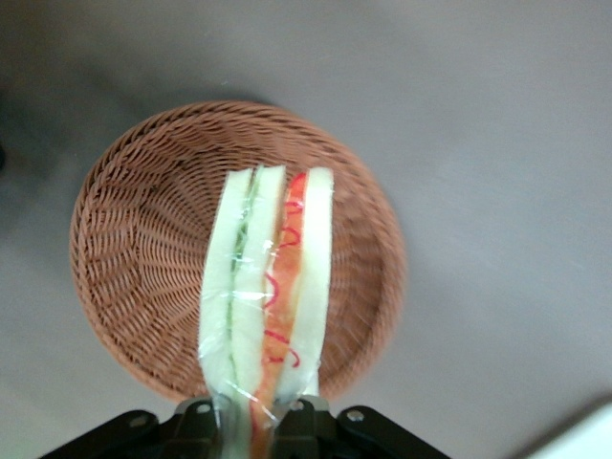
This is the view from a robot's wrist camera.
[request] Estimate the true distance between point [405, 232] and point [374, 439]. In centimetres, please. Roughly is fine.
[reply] 27
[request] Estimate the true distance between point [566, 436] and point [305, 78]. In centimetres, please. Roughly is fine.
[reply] 46
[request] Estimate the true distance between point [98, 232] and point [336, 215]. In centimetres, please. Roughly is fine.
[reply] 21
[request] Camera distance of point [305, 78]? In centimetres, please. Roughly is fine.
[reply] 32
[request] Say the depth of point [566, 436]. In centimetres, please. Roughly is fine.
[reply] 40
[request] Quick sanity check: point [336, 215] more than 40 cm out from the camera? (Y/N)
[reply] N.
